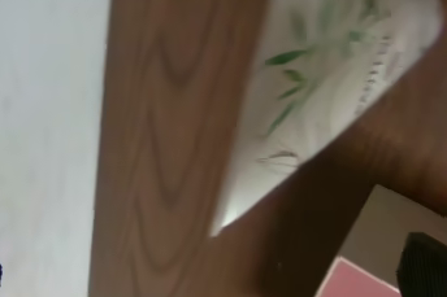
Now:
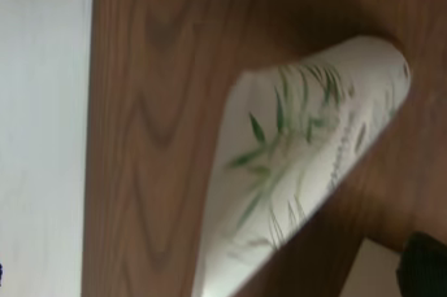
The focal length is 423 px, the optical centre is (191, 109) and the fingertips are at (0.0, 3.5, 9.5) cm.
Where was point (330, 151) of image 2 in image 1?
[363, 70]
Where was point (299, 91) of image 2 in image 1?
out of view
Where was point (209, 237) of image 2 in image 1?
[242, 140]
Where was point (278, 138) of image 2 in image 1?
[318, 43]
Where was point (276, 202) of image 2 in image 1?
[307, 116]
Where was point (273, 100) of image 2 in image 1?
[317, 0]
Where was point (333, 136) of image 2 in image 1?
[368, 55]
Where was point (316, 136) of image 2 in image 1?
[353, 51]
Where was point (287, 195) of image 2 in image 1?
[319, 109]
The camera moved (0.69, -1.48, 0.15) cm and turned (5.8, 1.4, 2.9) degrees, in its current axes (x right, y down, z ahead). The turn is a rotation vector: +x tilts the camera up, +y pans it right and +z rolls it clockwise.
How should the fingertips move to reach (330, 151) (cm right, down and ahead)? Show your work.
Match in image 1: (363, 70)
Lens distortion: small
Without the rotation = (363, 70) rotated by (-5.8, -1.4, -2.9) degrees = (349, 105)
Disparity in y = 105 - 151 = -46 px
Pixels from centre = 105 - 109 = -4 px
Depth = (focal length * move down - pixels from centre * move ahead) / disparity = (423 * (-1.48) - (-4) * 0.15) / (-46) = (-626.04 - (-0.6)) / (-46) = -625.44 / (-46) = 13.6 cm
Right of the camera = (x - centre x) * depth / focal length = (330 - 191) * 13.6 / 423 = 4.5 cm
Down from the camera = (y - centre y) * depth / focal length = (151 - 109) * 13.6 / 423 = 1.4 cm
From the fingertips = (right, down, depth) - fingertips = (4.5, 1.4, 13.6) - (0.0, 3.5, 9.5) = (4.5, -2.1, 4.1) cm
If I closed now, would that point be between the fingertips? no
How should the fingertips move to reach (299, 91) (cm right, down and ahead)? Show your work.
Match in image 1: out of view, so can't triangulate
Estimated depth: about 11.0 cm
Right of the camera = (x - centre x) * depth / focal length = (299 - 191) * 11.0 / 423 = 2.8 cm
Down from the camera = (y - centre y) * depth / focal length = (91 - 109) * 11.0 / 423 = -0.5 cm
From the fingertips = (right, down, depth) - fingertips = (2.8, -0.5, 11.0) - (0.0, 3.5, 9.5) = (2.8, -4.0, 1.5) cm
If I closed now, would that point be between the fingertips? no
